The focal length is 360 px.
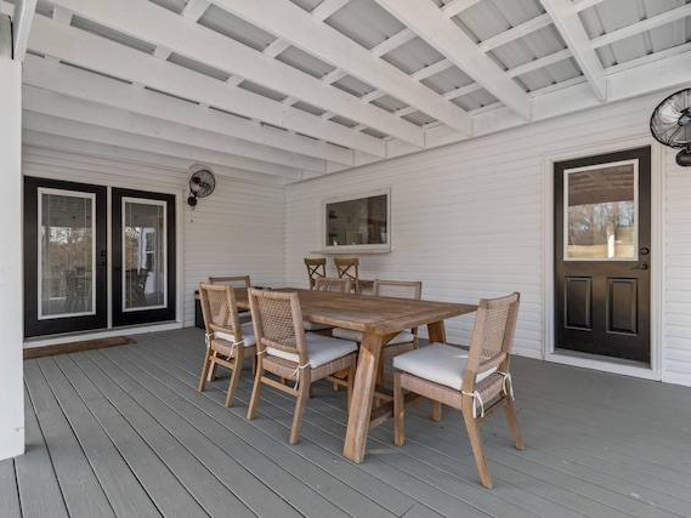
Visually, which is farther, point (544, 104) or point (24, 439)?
point (544, 104)

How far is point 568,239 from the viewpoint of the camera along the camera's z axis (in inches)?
150

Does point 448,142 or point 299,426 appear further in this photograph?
point 448,142

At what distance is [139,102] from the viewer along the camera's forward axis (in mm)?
3330

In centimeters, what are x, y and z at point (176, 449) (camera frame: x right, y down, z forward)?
(-97, 110, 209)

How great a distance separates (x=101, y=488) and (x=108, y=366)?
2.23 m

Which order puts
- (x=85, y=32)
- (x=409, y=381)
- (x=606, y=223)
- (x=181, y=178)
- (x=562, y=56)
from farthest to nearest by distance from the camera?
(x=181, y=178)
(x=606, y=223)
(x=562, y=56)
(x=85, y=32)
(x=409, y=381)

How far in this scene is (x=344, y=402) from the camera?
2803 millimetres

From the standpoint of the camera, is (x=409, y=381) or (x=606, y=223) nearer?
(x=409, y=381)

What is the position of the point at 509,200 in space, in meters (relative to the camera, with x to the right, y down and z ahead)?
(1.83, -0.65, 4.09)

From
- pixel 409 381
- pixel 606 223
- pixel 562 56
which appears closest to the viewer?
pixel 409 381

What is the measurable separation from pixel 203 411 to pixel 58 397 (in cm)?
125

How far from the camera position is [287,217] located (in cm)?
695

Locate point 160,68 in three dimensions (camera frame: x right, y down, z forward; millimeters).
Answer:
(-1463, -1511, 2876)

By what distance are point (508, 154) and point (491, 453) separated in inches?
126

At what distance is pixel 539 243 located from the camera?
3888 millimetres

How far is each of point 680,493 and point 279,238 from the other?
6092 mm

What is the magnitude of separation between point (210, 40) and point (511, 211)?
131 inches

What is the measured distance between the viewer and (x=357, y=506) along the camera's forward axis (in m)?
1.62

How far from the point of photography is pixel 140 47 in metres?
2.75

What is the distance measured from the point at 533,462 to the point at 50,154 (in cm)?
586

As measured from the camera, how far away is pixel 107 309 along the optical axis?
496 cm

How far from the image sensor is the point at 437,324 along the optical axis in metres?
2.86
